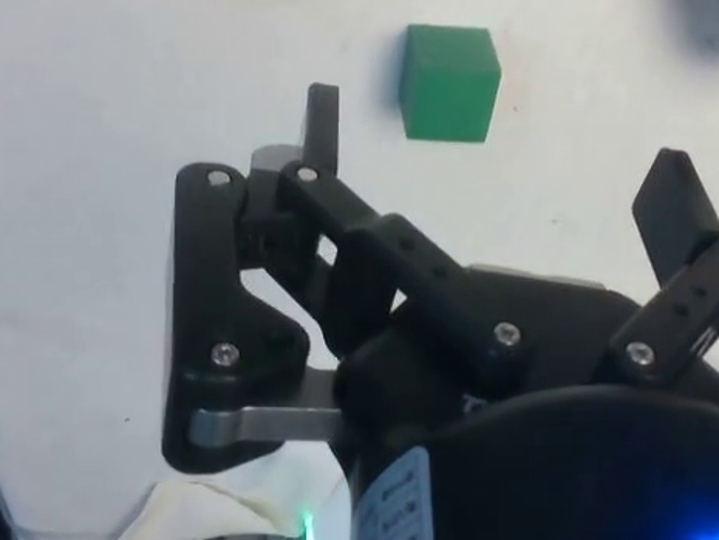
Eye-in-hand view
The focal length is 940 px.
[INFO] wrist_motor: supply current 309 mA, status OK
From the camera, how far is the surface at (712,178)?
66.3 cm from the camera.
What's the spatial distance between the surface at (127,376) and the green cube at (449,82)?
My estimate is 37.4 cm.
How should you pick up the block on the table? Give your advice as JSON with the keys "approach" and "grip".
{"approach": "line up the open fingers on either side of the block", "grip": "close gently on two opposite faces, then lift"}
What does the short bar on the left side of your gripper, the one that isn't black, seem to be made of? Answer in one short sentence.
It seems to be made of metal.
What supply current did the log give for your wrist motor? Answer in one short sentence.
The log gave a supply current of 309 mA.
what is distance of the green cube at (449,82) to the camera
The depth is 53.8 cm.
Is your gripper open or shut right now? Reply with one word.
Open
